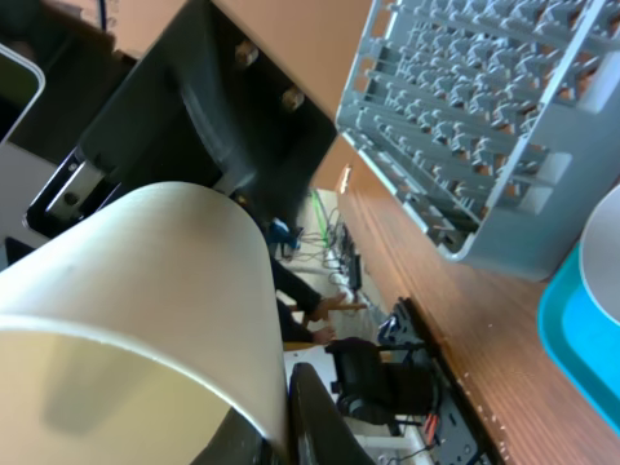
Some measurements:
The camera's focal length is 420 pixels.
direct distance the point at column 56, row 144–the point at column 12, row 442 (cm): 11.6
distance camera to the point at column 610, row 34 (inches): 13.0
